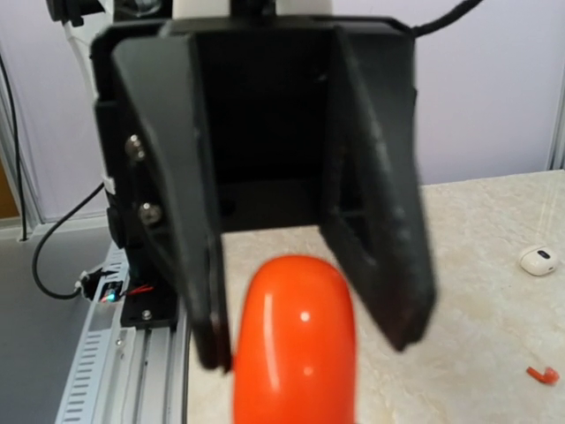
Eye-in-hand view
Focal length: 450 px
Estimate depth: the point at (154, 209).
Roughly 13.0 cm from the viewpoint.
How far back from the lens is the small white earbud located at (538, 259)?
The depth is 53.2 cm.
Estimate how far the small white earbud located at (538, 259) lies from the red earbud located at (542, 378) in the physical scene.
Best guess: 19.0 cm.
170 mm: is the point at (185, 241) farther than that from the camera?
no
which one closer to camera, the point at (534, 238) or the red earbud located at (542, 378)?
The red earbud located at (542, 378) sits closer.
